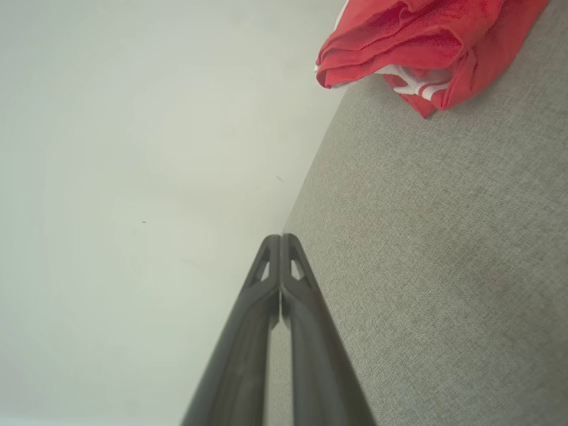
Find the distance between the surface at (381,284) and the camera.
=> About 8.3 in.
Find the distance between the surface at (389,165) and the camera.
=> About 10.0 in.
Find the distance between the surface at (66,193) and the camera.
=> About 23.3 in.
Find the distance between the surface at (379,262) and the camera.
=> About 8.7 in.
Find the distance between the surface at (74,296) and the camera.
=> About 25.6 in.
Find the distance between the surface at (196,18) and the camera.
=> About 19.3 in.
